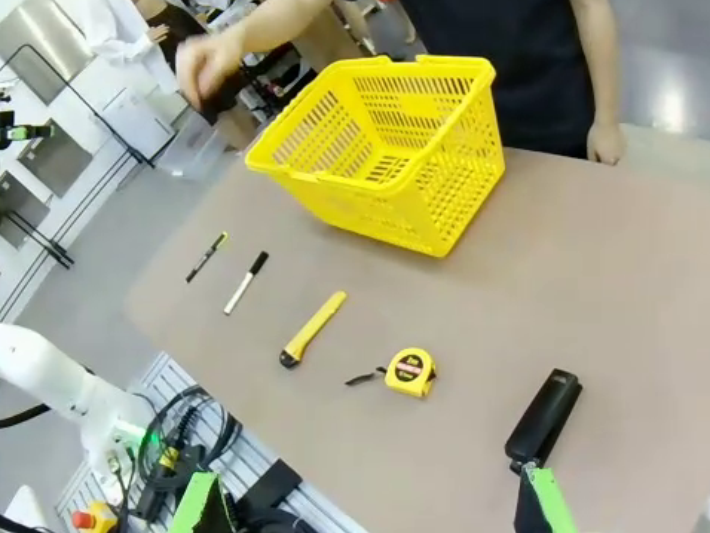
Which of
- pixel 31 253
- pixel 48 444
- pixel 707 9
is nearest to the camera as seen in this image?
pixel 707 9

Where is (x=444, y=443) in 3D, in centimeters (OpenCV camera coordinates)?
(10.4, 20.4, 59.7)

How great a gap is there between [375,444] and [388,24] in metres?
3.437

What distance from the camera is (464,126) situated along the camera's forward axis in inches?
26.42

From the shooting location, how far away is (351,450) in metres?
0.653

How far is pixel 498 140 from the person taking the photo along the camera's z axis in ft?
2.444

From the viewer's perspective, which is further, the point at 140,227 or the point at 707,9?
the point at 140,227

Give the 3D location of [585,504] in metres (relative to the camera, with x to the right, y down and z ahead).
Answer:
(0.234, 0.236, 0.473)

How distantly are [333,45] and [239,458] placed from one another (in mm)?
1860

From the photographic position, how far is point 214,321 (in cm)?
95.7

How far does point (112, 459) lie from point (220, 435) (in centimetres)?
27.9

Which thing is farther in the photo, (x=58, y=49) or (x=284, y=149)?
(x=58, y=49)

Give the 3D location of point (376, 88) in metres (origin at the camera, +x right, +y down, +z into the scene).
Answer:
(0.035, -0.300, 0.877)

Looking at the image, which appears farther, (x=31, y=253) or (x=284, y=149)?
(x=31, y=253)

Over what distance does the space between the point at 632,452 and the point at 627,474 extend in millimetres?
24

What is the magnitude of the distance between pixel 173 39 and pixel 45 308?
8.502 feet

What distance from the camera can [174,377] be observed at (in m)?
1.152

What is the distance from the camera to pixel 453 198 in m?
0.720

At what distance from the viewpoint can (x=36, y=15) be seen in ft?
11.007

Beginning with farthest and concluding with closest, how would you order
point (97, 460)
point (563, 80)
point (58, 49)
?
point (58, 49), point (97, 460), point (563, 80)

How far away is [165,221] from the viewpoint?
3427mm

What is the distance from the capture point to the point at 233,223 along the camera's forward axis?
3.710 ft

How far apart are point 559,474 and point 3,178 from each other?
4.390m
